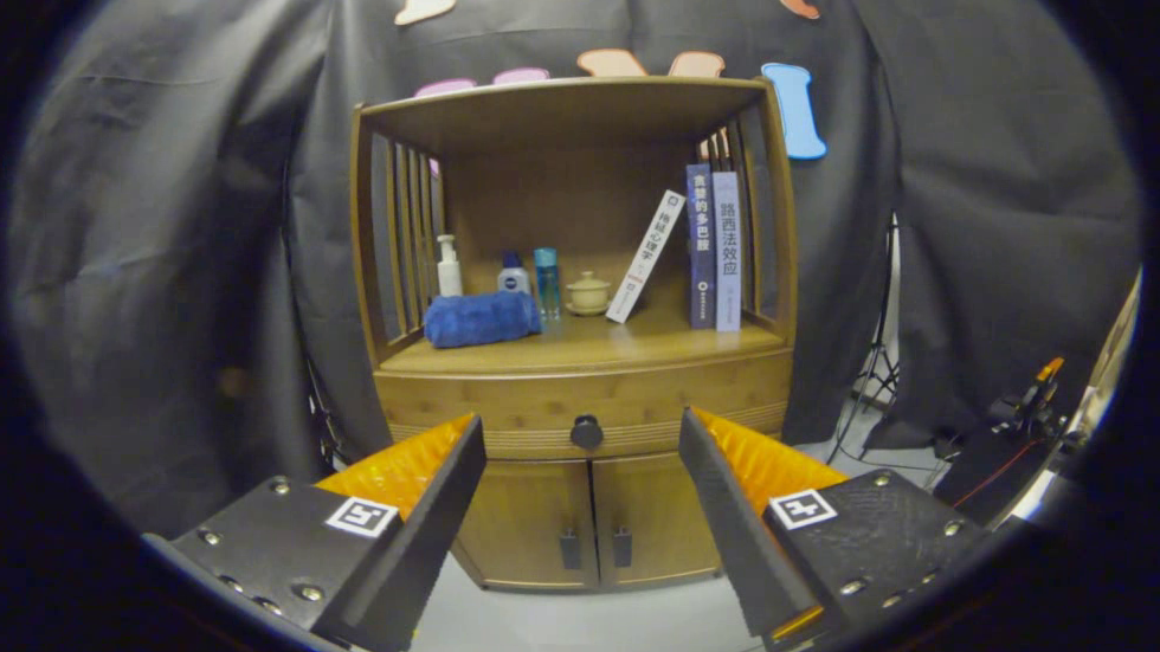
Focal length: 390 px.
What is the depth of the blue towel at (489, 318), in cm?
58.2
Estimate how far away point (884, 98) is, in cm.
81.2
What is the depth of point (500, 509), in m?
0.459
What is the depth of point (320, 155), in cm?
69.8
